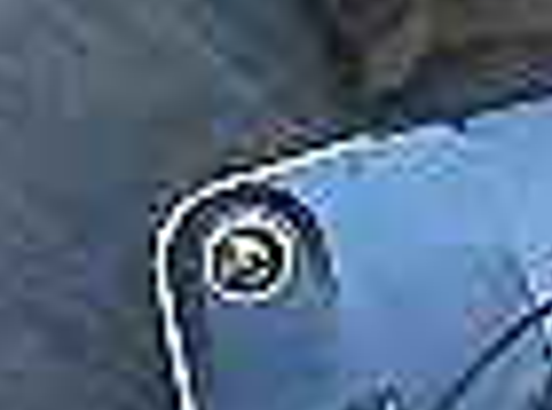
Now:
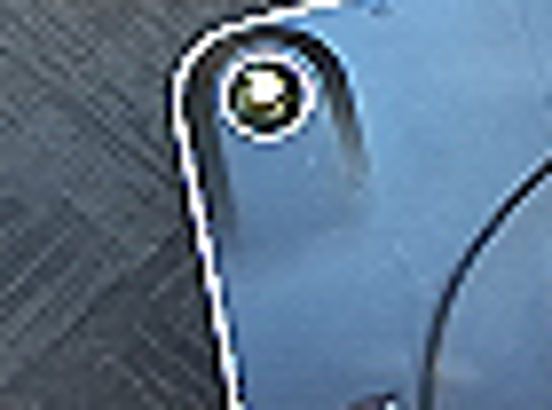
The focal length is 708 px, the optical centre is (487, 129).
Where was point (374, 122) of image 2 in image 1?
[350, 273]
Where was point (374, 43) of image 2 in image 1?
[350, 200]
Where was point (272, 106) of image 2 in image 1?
[254, 271]
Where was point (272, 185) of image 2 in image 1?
[253, 344]
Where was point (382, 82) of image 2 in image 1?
[356, 235]
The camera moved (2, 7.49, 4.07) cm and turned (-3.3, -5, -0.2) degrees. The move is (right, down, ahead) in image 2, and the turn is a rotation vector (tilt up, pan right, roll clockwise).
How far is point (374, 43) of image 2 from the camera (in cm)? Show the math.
In image 1: (350, 200)
Lens distortion: small
With the camera's turn undone = (350, 200) rotated by (3.3, 5, 0.2) degrees = (413, 158)
Shift in y = 158 - 43 = 115 px
Pixels from centre = 158 - 129 = 29 px
Depth = (focal length * move down - pixels from centre * move ahead) / shift = (708 * 7.49 - 29 * 4.07) / 115 = (5302.92 - 118.03) / 115 = 5184.89 / 115 = 45.1 cm
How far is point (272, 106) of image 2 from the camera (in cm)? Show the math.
In image 1: (254, 271)
Lens distortion: small
With the camera's turn undone = (254, 271) rotated by (3.3, 5, 0.2) degrees = (322, 225)
Shift in y = 225 - 106 = 119 px
Pixels from centre = 225 - 129 = 96 px
Depth = (focal length * move down - pixels from centre * move ahead) / shift = (708 * 7.49 - 96 * 4.07) / 119 = (5302.92 - 390.72) / 119 = 4912.2 / 119 = 41.3 cm
